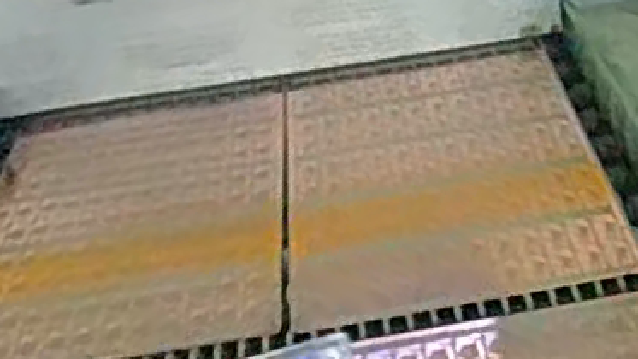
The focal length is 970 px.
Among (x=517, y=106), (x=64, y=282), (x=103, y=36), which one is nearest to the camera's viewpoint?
(x=64, y=282)

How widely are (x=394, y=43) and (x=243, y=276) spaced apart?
410 mm

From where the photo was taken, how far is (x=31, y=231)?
1.000 meters

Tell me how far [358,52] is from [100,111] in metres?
0.316

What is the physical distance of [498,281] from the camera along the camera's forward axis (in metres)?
0.824

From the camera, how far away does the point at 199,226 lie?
3.175 ft

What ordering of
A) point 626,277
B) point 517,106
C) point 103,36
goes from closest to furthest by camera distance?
point 626,277
point 517,106
point 103,36

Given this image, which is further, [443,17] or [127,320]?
[443,17]

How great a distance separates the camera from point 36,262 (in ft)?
3.135

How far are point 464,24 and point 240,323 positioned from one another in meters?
0.497

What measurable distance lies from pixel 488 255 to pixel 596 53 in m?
0.282

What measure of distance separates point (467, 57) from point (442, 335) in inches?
18.89

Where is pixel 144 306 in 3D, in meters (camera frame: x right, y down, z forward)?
(-0.151, 0.112, 0.875)

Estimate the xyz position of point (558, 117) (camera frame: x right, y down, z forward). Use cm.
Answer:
(25.6, -6.7, 101.5)

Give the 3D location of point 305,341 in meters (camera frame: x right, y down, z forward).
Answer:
(-0.011, 0.134, 0.806)

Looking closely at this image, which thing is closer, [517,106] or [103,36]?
[517,106]

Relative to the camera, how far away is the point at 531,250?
84.4 cm

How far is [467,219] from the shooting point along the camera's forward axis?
893 millimetres

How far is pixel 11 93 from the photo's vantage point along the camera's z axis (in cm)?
117.9

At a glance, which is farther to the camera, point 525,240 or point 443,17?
point 443,17

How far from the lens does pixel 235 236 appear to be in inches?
37.23

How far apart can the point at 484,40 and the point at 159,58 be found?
388 mm

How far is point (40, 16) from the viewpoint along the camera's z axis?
44.98 inches
